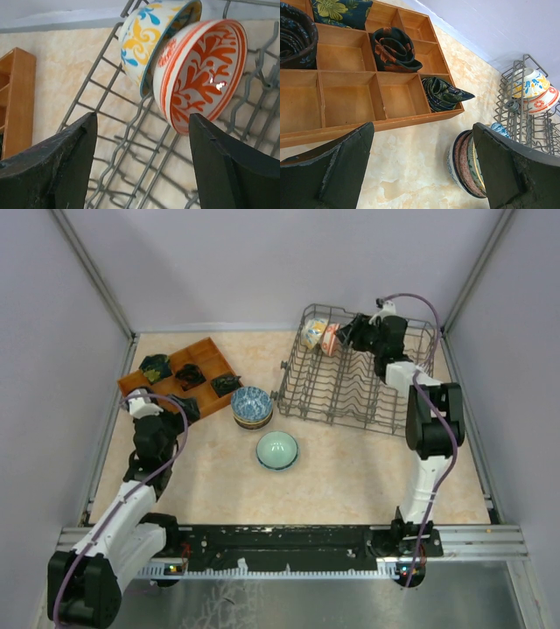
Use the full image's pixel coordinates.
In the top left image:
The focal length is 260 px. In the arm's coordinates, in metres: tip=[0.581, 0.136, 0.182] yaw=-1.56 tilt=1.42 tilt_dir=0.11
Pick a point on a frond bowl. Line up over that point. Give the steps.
Frond bowl: at (203, 71)
Going straight down, the gripper lands at: (224, 165)
Gap right in the picture ≈ 0.000 m
Gap up in the picture ≈ 0.097 m
Picture right, in the arm's axes = (cos(yaw), sin(yaw)) = (cos(-1.56), sin(-1.56)) = (0.011, -1.000)
Picture up, in the arm's axes = (-sin(yaw), cos(yaw)) = (1.000, 0.011)
Move = gap right · picture right + gap up · picture up = 0.000 · (0.011, -1.000) + 0.097 · (1.000, 0.011) = (0.097, 0.001) m
Target = tip + move = (0.581, 0.136) + (0.097, 0.001) = (0.678, 0.137) m
Length of the move = √(0.097² + 0.001²) = 0.097 m
Lined up before the move (within 0.02 m)? 0.097 ≥ 0.02, so no
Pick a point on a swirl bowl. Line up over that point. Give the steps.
Swirl bowl: at (143, 38)
Going straight down, the gripper lands at: (224, 165)
Gap right in the picture ≈ -0.025 m
Gap up in the picture ≈ 0.095 m
Picture right, in the arm's axes = (cos(yaw), sin(yaw)) = (cos(-1.56), sin(-1.56)) = (0.011, -1.000)
Picture up, in the arm's axes = (-sin(yaw), cos(yaw)) = (1.000, 0.011)
Move = gap right · picture right + gap up · picture up = -0.025 · (0.011, -1.000) + 0.095 · (1.000, 0.011) = (0.095, 0.026) m
Target = tip + move = (0.581, 0.136) + (0.095, 0.026) = (0.676, 0.162) m
Length of the move = √(0.095² + 0.026²) = 0.098 m
Lined up before the move (within 0.02 m)? 0.098 ≥ 0.02, so no
